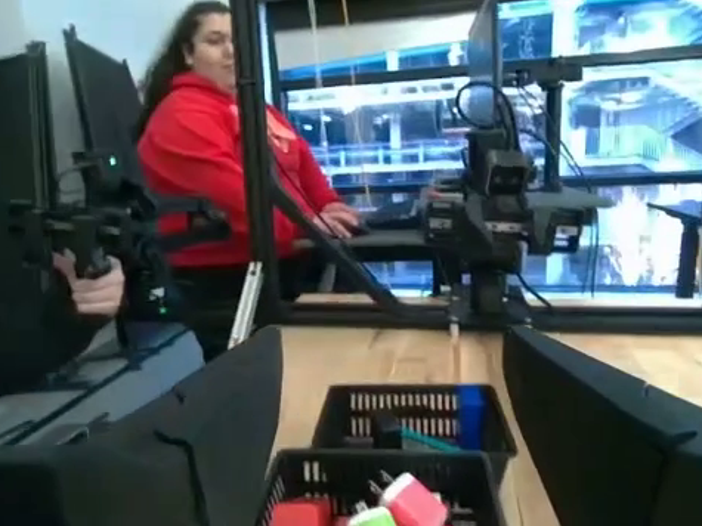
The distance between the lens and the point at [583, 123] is 3.33 m.
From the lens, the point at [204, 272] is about 1.27 m away.
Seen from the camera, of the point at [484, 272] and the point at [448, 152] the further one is the point at [448, 152].
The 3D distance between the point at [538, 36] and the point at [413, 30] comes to 0.88 m.
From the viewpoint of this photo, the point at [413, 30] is 3.32 m away.
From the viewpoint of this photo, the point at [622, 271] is 3.26 m away.
